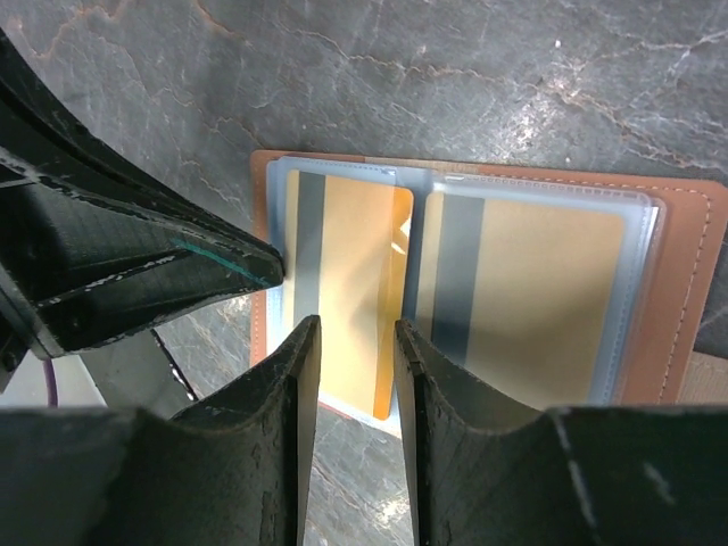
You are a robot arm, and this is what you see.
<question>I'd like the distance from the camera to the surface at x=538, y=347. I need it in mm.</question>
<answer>About 128 millimeters from the camera.</answer>
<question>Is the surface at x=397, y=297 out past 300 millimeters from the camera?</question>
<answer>No</answer>
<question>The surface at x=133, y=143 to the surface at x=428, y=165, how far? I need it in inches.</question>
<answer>I'd say 7 inches.</answer>
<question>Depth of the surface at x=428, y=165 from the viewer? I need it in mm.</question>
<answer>Roughly 142 millimeters.</answer>
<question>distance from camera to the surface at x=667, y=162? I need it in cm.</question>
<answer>I'd estimate 10 centimeters.</answer>
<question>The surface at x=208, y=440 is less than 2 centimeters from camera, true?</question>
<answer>No</answer>
